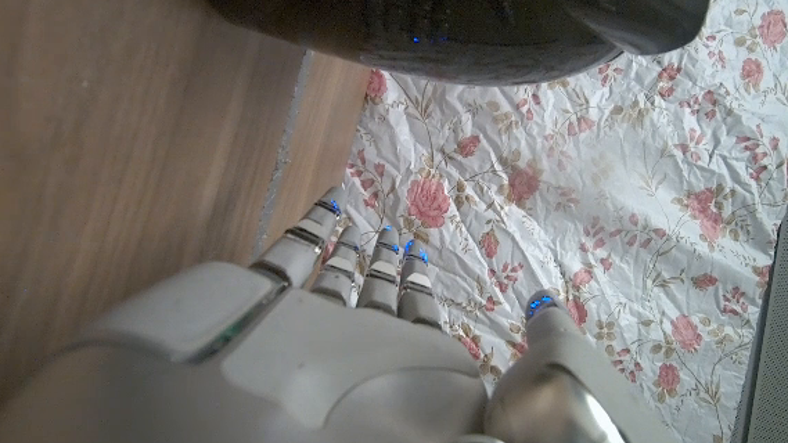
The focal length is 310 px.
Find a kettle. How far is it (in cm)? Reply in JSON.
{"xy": [460, 17], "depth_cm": 12.4}
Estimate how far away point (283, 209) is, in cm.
28.4
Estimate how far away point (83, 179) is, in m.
0.103
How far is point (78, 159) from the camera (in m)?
0.100
